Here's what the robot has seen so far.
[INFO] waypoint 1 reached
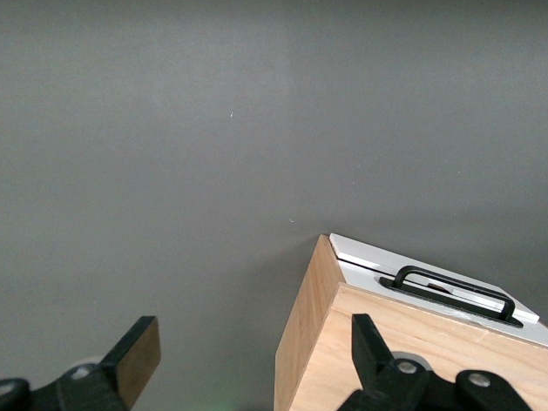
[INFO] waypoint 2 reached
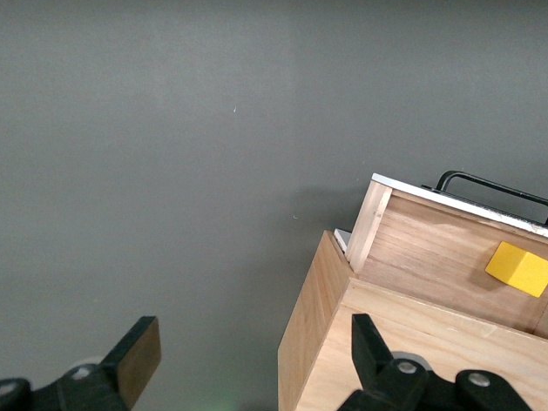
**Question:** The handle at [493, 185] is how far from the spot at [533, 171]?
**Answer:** approx 22.1 cm

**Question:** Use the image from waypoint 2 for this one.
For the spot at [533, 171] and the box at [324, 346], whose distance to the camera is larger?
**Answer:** The spot at [533, 171] is further.

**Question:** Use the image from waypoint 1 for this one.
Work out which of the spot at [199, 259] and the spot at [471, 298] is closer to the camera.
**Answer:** The spot at [471, 298] is closest.

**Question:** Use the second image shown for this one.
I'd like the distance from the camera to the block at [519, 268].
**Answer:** I'd say 41.7 cm.

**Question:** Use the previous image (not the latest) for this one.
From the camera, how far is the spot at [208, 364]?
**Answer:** Looks like 64.3 cm.

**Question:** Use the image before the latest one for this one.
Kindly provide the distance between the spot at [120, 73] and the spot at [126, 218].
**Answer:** Straight line: 23.9 cm.

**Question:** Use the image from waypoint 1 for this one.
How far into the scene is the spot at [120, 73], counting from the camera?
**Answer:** Depth: 54.4 cm.

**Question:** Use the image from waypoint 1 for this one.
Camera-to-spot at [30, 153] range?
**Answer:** 57.1 cm from the camera.

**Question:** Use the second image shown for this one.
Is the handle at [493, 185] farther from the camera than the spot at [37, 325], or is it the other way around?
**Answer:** The spot at [37, 325] is further away.

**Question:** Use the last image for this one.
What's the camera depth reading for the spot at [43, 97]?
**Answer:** Around 54.1 cm.

